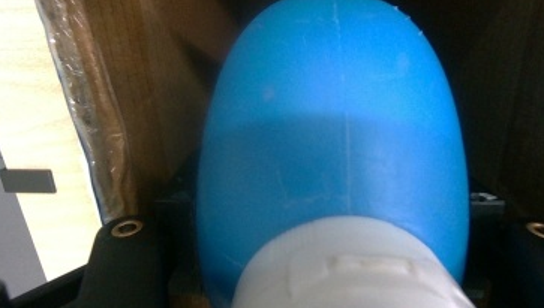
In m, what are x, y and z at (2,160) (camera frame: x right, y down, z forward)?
(-0.234, 0.006, 0.287)

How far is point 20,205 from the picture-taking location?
0.290 meters

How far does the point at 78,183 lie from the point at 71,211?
0.031 m

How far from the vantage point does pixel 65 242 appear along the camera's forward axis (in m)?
0.297

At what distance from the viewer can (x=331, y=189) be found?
6.2cm

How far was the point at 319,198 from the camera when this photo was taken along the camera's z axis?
6.2 cm

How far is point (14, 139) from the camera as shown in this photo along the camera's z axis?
0.872ft

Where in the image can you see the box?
(165,77)

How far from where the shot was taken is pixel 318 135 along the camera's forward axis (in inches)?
2.43

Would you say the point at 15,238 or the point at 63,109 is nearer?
the point at 63,109

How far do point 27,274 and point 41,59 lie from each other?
0.714 ft

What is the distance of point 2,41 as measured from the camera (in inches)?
9.34

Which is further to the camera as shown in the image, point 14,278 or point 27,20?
point 14,278

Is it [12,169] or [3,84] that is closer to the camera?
[3,84]

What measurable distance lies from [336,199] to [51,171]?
0.286 m

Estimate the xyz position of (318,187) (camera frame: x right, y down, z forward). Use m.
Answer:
(0.009, 0.006, 0.062)

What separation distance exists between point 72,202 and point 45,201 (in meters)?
0.025

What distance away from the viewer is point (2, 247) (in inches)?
12.47
